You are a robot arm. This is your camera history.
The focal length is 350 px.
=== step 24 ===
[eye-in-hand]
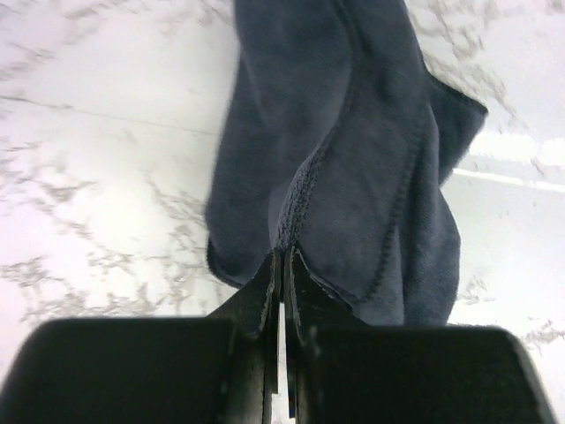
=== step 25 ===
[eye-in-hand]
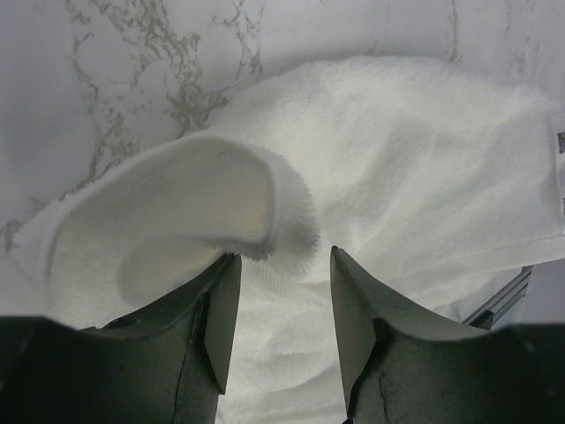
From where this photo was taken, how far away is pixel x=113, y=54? 5.6 inches.
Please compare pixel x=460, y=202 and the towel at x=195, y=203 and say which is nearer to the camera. The towel at x=195, y=203.
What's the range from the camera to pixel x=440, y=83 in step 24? 8.7 inches.
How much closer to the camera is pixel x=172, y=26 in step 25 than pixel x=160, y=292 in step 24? 4.8 inches.
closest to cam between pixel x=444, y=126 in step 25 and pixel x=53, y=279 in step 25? Pixel x=53, y=279 in step 25.
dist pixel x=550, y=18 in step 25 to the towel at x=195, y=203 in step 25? 19.9 inches.
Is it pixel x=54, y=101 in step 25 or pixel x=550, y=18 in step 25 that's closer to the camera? Pixel x=54, y=101 in step 25.
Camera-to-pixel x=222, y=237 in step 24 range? 9.6 inches.
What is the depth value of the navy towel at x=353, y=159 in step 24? 7.2 inches.
